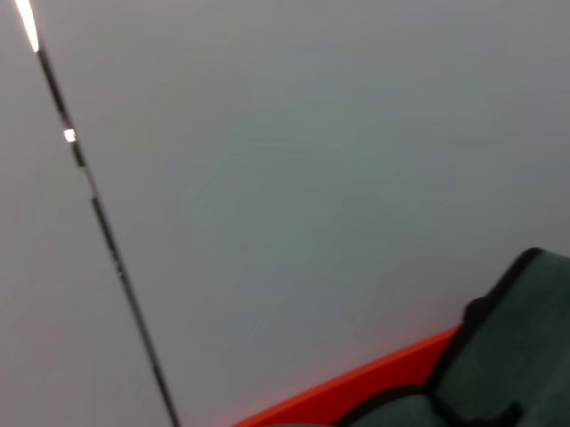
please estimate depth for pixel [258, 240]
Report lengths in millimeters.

320 millimeters

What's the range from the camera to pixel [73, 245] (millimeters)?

295 millimeters

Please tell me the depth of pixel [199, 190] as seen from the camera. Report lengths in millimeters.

310 millimeters

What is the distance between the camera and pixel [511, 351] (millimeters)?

296 millimeters

